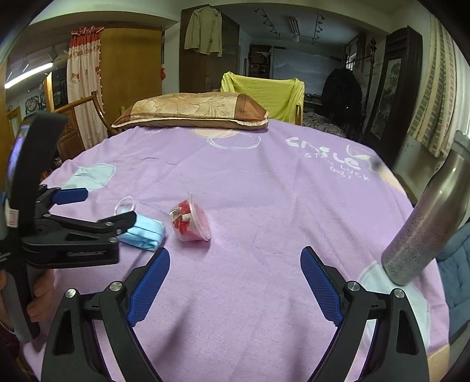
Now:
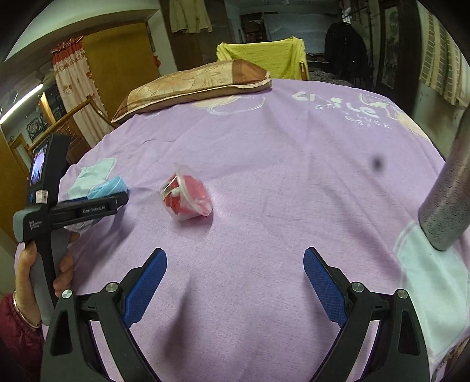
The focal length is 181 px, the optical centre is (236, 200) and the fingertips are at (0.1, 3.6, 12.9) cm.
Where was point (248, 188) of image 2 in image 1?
[242, 222]
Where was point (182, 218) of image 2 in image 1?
[183, 239]
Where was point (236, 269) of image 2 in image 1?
[229, 286]
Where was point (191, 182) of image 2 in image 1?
[198, 210]
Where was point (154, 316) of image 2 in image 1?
[154, 320]
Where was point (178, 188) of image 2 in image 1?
[189, 214]
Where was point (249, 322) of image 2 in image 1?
[239, 329]
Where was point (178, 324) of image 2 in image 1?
[177, 328]
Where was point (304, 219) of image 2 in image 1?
[285, 253]
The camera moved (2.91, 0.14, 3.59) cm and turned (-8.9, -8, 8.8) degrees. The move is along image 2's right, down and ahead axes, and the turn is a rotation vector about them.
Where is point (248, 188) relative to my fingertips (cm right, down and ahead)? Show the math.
In image 1: (242, 222)
Lens distortion: small
Corrected for the turn = (242, 222) rotated by (8.9, 8, -8.8) degrees = (269, 191)
Shift in x = 269 - 248 = 21 px
Pixels from centre = 269 - 236 = 33 px
Depth = (focal length · move right - pixels from centre · move ahead) / shift = (181 · 2.91 - 33 · 3.59) / 21 = (526.71 - 118.47) / 21 = 408.24 / 21 = 19.4 cm
Right of the camera = (x - centre x) · depth / focal length = (248 - 236) · 19.4 / 181 = 1.3 cm
Down from the camera = (y - centre y) · depth / focal length = (188 - 200) · 19.4 / 181 = -1.3 cm
Offset = (right, down, depth) - fingertips = (1.3, -1.3, 19.4) - (0.1, 3.6, 12.9) = (1.2, -4.9, 6.5) cm
Between the fingers? no
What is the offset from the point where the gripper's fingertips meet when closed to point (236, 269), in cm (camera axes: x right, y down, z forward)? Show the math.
In image 1: (229, 286)
Lens distortion: small
Corrected for the turn = (229, 286) rotated by (8.9, 8, -8.8) degrees = (264, 252)
Shift in x = 264 - 236 = 28 px
Pixels from centre = 264 - 236 = 28 px
Depth = (focal length · move right - pixels from centre · move ahead) / shift = (181 · 2.91 - 28 · 3.59) / 28 = (526.71 - 100.52) / 28 = 426.19 / 28 = 15.2 cm
Right of the camera ≈ 0.0 cm
Down from the camera ≈ 6.0 cm
Offset = (right, down, depth) - fingertips = (0.0, 6.0, 15.2) - (0.1, 3.6, 12.9) = (-0.1, 2.4, 2.3) cm
Between the fingers? no
